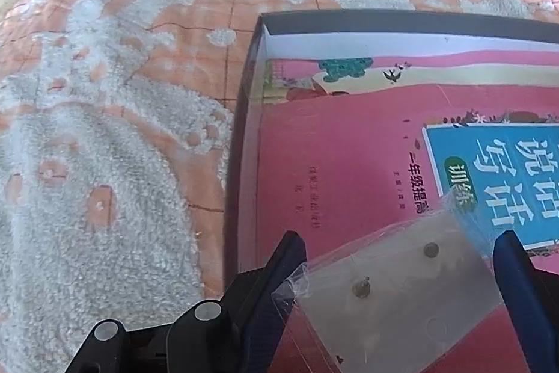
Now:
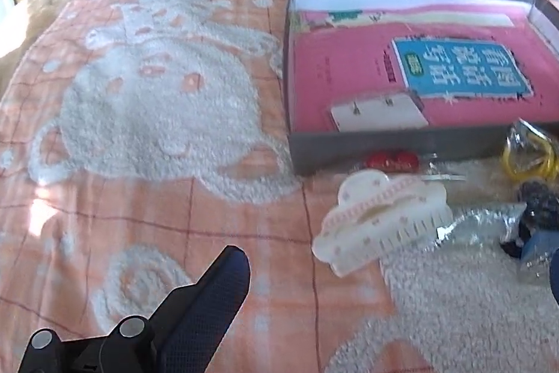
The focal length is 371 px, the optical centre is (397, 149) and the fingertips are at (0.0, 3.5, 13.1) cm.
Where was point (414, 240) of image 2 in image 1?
out of view
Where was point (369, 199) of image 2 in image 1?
out of view
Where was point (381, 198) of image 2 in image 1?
out of view
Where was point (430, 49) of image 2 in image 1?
[484, 148]
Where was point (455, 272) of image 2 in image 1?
out of view
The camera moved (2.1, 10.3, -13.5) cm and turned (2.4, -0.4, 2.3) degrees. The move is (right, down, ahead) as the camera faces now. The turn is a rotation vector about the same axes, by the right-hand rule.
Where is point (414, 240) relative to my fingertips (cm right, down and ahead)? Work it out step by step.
Match in image 1: out of view, so can't triangulate
Estimated depth ≈ 20.5 cm
Right of the camera = (x - centre x) × depth / focal length = (414 - 397) × 20.5 / 371 = 0.9 cm
Down from the camera = (y - centre y) × depth / focal length = (240 - 149) × 20.5 / 371 = 5.0 cm
From the fingertips = (right, down, depth) - fingertips = (0.9, 5.0, 20.5) - (0.0, 3.5, 13.1) = (0.9, 1.5, 7.4) cm
Between the fingers? no
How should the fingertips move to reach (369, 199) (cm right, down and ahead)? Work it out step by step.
Match in image 1: out of view, so can't triangulate
Estimated depth ≈ 20.3 cm
Right of the camera = (x - centre x) × depth / focal length = (369 - 397) × 20.3 / 371 = -1.5 cm
Down from the camera = (y - centre y) × depth / focal length = (199 - 149) × 20.3 / 371 = 2.7 cm
From the fingertips = (right, down, depth) - fingertips = (-1.5, 2.7, 20.3) - (0.0, 3.5, 13.1) = (-1.5, -0.8, 7.2) cm
Between the fingers? no
